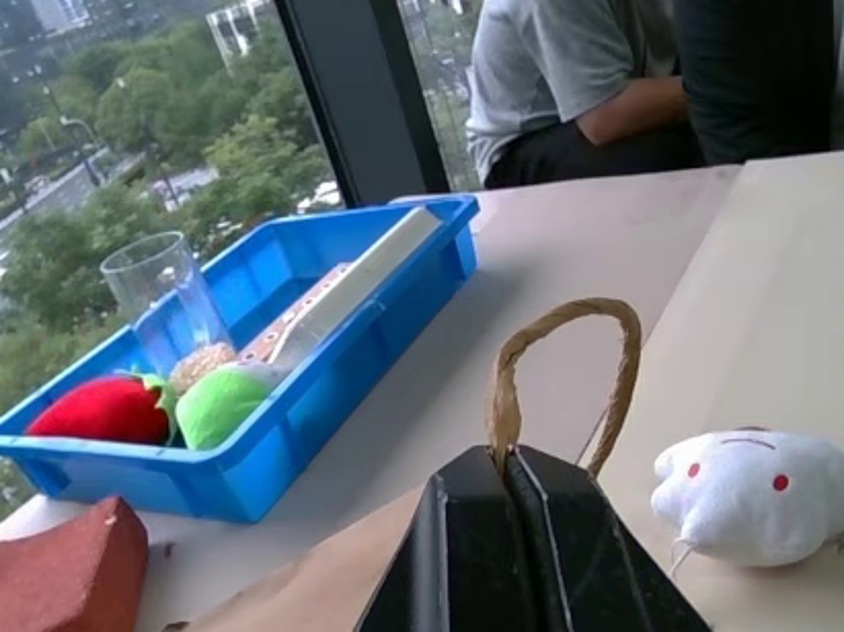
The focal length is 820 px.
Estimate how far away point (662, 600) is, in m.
0.068
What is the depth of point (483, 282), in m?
0.639
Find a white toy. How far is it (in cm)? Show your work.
Pixel: (756, 497)
Opposite edges: (760, 429), (760, 565)
Apparent span = 565 − 429 = 136 px
True span ≈ 5.4 cm
Depth = focal length × true span ÷ apparent span = 820 × 5.4 ÷ 136 = 32.6 cm
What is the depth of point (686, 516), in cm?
31.7
